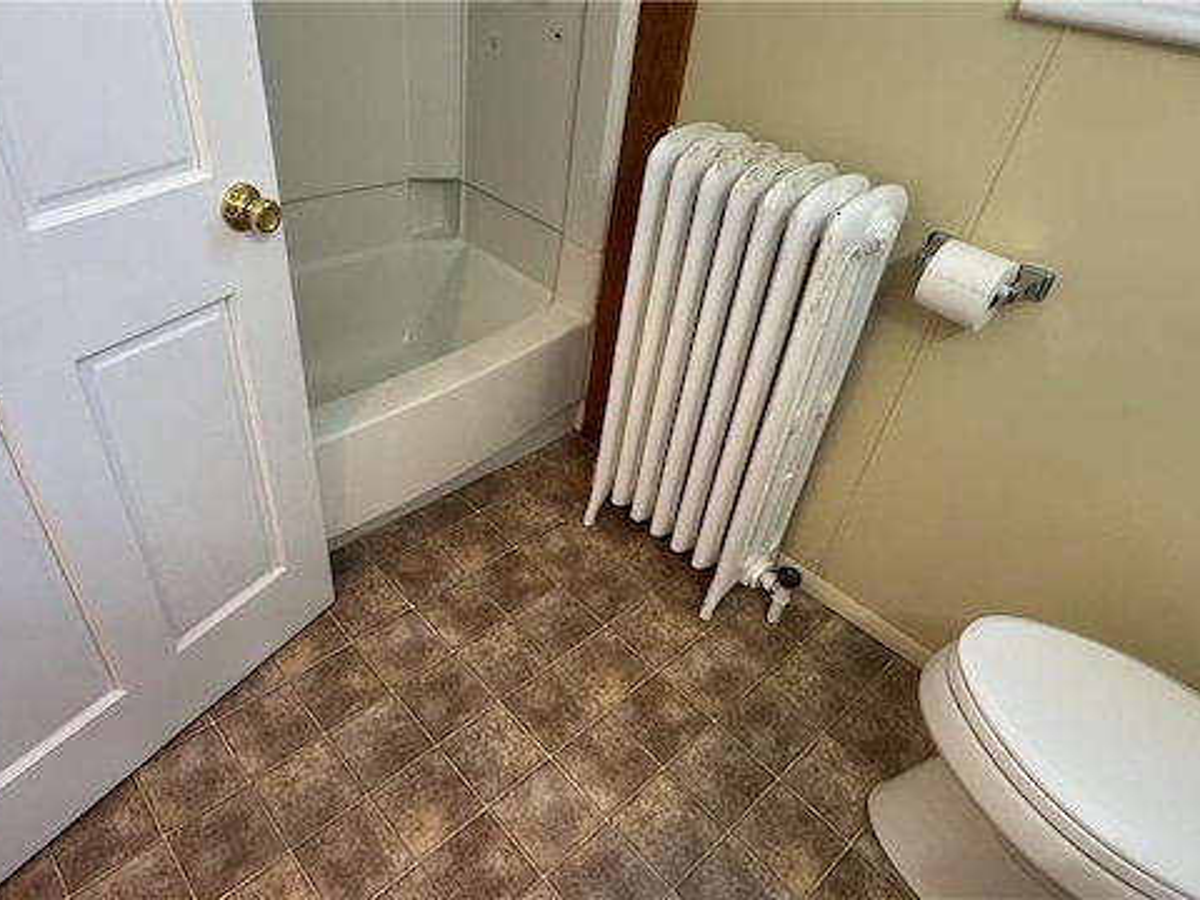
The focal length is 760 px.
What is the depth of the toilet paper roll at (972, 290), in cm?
107.4
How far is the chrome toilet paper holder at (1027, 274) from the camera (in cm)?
108.9
